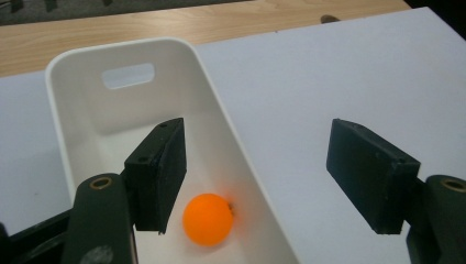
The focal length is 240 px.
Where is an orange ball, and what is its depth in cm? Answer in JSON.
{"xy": [208, 218], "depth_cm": 19.1}
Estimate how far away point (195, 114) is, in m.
0.230
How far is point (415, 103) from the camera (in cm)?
35.5
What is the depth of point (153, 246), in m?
0.199
